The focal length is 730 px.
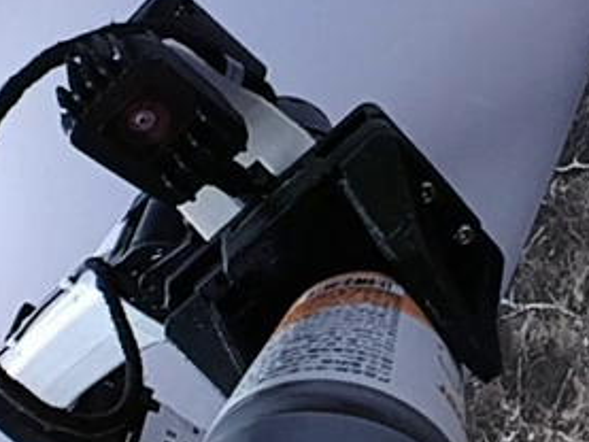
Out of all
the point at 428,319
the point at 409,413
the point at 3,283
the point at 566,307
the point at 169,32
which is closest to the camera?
the point at 409,413

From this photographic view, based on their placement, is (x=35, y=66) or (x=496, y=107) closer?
(x=35, y=66)

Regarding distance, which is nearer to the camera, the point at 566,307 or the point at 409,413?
the point at 409,413

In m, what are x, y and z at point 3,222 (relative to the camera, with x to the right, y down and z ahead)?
(-0.317, 0.006, 0.754)

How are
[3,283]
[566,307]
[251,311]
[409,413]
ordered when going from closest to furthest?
[409,413] < [251,311] < [566,307] < [3,283]

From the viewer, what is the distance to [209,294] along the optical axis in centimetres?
23.5

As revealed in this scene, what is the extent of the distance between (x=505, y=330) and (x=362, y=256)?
575 mm

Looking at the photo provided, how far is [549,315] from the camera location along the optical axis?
68.6cm

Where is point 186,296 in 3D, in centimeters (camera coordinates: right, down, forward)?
(-3.8, 2.6, 25.2)

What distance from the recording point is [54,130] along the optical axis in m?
0.75

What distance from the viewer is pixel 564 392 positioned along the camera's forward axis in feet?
2.00

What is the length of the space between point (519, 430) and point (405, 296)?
0.53 m

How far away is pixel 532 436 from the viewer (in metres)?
0.63

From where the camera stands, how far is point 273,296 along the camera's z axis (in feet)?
0.78

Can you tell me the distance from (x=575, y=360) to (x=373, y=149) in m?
0.48

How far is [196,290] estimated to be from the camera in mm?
233

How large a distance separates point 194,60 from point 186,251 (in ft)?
0.45

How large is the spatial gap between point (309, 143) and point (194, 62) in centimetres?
6.1

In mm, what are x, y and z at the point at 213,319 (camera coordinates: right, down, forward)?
(-25, 30, 222)

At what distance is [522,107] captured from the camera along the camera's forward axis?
82.3cm

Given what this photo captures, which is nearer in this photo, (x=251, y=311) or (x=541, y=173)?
(x=251, y=311)

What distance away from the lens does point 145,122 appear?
7.79 inches
